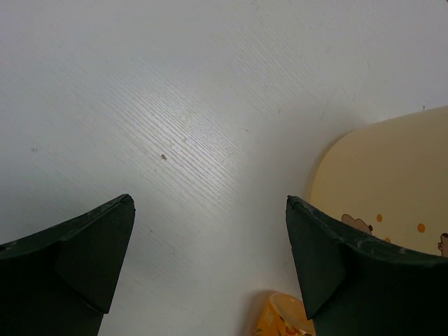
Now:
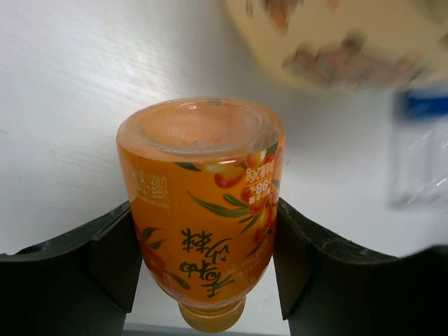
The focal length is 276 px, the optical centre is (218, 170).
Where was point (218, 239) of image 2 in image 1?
out of view
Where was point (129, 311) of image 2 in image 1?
on the gripper
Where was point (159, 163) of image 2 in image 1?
moved
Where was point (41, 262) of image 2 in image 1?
on the gripper
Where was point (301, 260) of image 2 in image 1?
on the gripper
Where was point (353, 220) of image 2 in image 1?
out of view
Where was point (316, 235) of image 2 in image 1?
on the gripper
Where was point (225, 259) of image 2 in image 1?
out of view
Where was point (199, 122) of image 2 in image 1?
hidden
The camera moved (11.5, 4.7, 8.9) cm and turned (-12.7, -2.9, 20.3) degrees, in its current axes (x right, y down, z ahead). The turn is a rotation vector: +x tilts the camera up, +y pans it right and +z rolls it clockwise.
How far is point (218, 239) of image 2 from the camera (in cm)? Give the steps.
Same point in image 1: out of view, so can't triangulate
Depth by eye ≈ 9.4 cm
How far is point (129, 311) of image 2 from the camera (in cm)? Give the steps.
Same point in image 1: it moves with the camera, so can't triangulate
Depth by eye ≈ 11.4 cm
